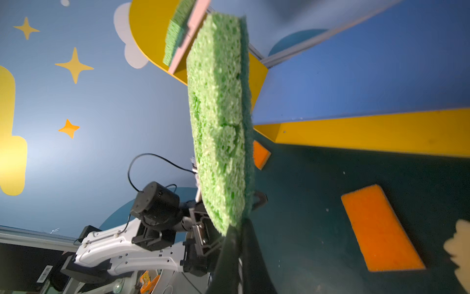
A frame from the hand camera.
How far should the jaws open to grab the orange-topped sponge @ <387, 249> (meters)?
0.071

Find the depth of the orange-topped sponge @ <387, 249>. (Unit: meters)
0.256

